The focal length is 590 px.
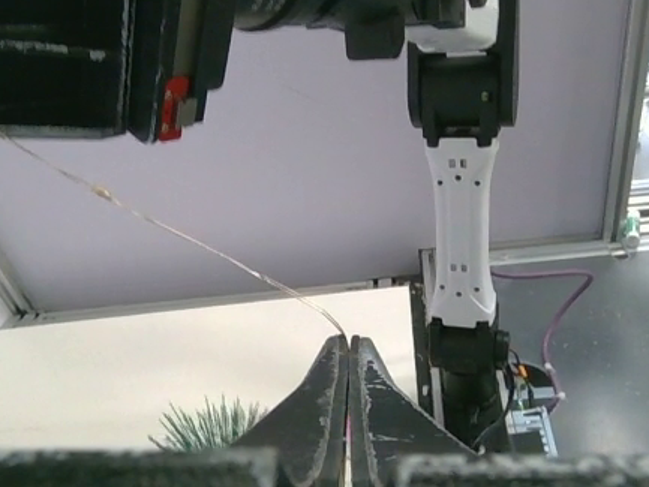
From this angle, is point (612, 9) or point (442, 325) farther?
point (612, 9)

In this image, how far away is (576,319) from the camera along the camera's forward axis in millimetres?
771

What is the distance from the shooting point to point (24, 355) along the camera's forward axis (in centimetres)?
94.0

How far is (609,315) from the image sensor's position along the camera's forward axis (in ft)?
2.508

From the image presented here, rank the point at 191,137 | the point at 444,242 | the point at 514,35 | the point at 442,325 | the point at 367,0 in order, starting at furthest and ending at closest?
the point at 191,137, the point at 442,325, the point at 444,242, the point at 514,35, the point at 367,0

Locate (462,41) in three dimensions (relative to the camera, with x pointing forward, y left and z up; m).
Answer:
(0.432, -0.101, 0.148)

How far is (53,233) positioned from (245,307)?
0.357 metres

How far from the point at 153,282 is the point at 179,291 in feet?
0.152

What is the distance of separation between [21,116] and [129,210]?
840 mm

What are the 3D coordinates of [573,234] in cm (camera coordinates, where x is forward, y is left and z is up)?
(90.8, -39.5, 1.4)

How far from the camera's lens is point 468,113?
1.623 feet

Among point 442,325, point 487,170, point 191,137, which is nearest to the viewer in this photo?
point 487,170

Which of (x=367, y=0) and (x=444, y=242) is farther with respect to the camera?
(x=444, y=242)

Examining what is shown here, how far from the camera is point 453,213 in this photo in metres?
0.544

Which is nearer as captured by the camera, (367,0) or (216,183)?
(367,0)

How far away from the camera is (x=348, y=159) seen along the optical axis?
0.884m

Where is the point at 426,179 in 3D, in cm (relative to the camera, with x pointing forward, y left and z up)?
(89.1, -15.6, 9.7)

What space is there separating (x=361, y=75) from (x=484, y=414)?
472 millimetres

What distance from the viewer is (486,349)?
59.7cm

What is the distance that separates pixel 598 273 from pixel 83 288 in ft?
2.852

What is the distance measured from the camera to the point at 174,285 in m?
1.049

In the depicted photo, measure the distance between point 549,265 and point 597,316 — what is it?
0.414 ft

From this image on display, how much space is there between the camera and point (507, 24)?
46.4cm
